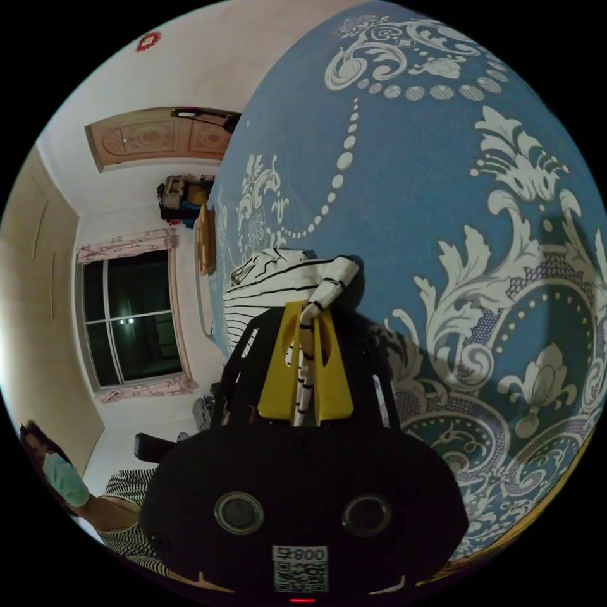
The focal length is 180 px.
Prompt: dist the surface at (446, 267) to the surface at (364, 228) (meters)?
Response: Around 0.11 meters, point to point.

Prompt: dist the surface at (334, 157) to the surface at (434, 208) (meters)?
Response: Around 0.18 meters, point to point.

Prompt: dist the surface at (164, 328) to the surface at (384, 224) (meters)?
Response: Around 5.52 meters, point to point.

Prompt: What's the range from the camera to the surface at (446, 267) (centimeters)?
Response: Roughly 12 centimeters.

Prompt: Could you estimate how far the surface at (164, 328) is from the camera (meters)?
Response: Roughly 3.96 meters.

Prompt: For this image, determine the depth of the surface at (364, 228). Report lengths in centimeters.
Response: Around 19 centimeters.

